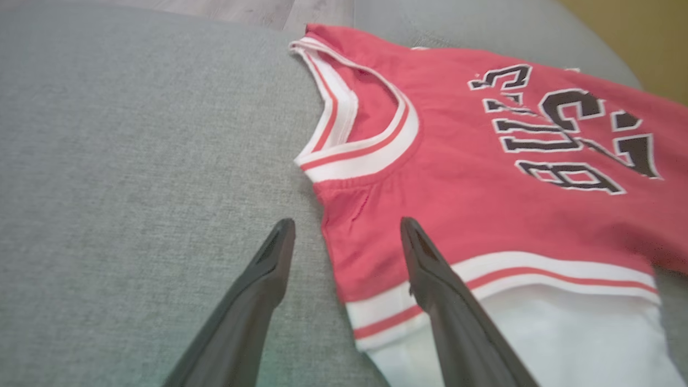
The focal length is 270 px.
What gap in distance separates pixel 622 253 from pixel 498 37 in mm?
460

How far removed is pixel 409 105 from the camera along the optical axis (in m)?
0.201

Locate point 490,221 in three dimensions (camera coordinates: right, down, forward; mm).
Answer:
(79, 15, 143)

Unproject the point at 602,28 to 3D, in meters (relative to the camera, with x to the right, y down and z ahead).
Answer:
(0.657, -0.420, 0.656)

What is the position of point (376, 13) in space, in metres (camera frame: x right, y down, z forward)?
(0.063, -0.346, 0.526)

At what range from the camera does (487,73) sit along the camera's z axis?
250mm

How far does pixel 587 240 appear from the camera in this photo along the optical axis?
137 mm

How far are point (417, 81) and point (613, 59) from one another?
0.719 m

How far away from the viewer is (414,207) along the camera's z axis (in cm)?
15.0

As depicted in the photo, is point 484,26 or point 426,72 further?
point 484,26

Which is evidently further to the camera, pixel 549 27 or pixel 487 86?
pixel 549 27

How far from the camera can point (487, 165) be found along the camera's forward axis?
0.561 feet

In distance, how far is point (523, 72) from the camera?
9.63 inches

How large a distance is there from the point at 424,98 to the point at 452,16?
358mm

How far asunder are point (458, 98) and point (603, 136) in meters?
0.122

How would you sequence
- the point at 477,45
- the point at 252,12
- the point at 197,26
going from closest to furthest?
the point at 197,26 → the point at 477,45 → the point at 252,12

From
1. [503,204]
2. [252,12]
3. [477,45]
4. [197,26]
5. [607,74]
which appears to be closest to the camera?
[503,204]

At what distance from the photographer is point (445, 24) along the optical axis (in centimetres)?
44.6

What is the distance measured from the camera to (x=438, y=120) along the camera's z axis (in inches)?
7.80

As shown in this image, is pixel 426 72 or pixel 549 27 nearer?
pixel 426 72

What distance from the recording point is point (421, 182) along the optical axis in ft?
0.533

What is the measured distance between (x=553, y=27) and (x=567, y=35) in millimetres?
41

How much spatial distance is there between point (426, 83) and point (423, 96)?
2.1 cm
